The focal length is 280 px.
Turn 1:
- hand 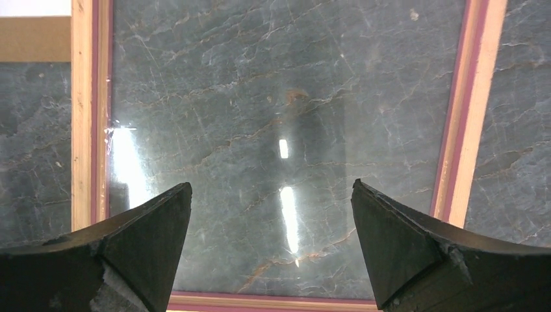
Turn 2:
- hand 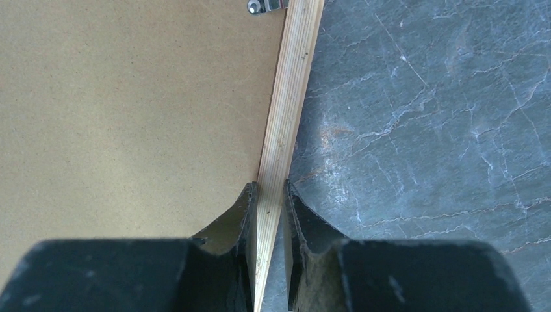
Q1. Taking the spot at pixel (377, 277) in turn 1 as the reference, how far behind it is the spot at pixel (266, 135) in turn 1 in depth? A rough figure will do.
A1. about 0.13m

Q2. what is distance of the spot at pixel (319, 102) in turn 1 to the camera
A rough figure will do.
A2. about 0.25m

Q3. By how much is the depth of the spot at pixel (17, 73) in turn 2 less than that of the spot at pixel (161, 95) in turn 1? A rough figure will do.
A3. 0.09m

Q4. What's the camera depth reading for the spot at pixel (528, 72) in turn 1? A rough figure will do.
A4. about 0.25m

